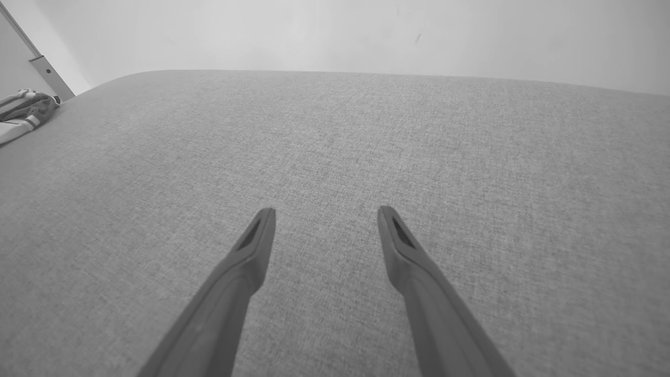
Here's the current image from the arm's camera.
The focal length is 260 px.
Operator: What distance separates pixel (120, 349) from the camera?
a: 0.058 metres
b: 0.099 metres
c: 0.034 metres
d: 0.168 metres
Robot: b
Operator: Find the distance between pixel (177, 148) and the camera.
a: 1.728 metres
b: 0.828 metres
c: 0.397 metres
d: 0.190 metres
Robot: d
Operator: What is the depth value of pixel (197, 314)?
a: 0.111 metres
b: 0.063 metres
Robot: b
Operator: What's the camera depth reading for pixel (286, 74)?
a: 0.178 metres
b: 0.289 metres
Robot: b
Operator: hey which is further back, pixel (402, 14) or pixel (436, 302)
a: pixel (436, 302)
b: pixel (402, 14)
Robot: b
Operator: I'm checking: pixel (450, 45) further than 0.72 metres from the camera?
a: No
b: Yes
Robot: a
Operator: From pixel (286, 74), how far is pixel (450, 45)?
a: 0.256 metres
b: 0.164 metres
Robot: a
